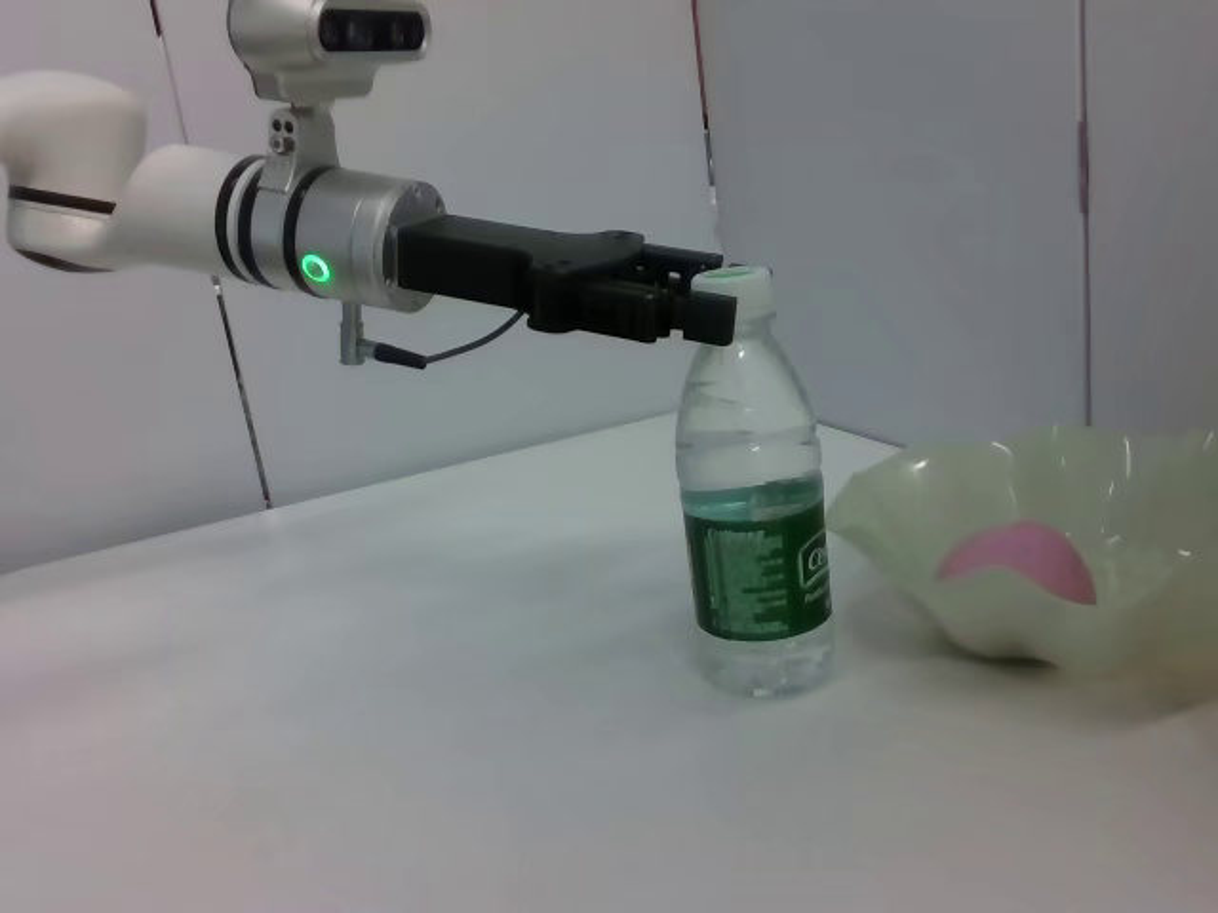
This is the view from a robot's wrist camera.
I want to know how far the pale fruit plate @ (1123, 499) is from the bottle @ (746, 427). 9.4 in
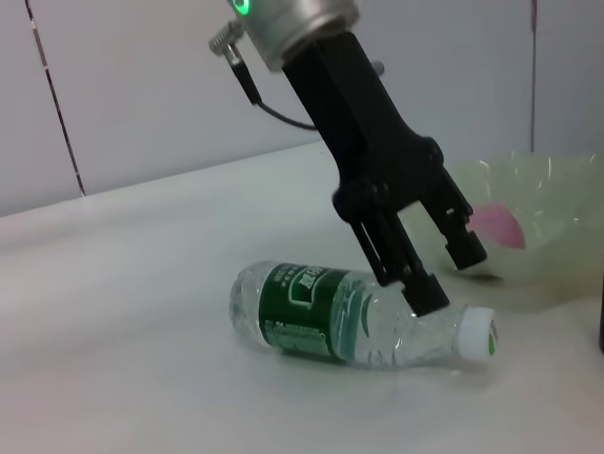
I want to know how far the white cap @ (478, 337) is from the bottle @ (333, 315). 3.5 in
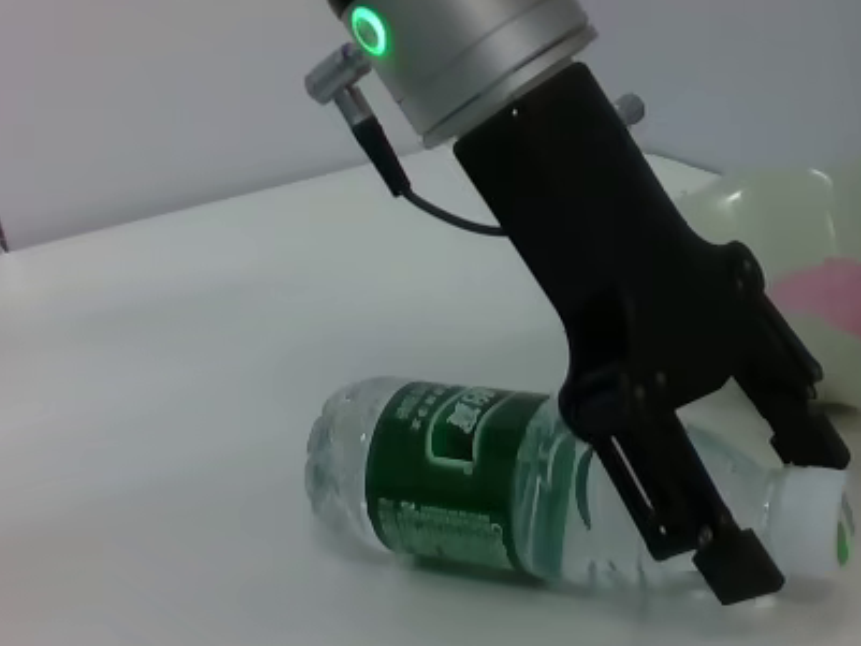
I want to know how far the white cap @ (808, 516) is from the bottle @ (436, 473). 4.5 in
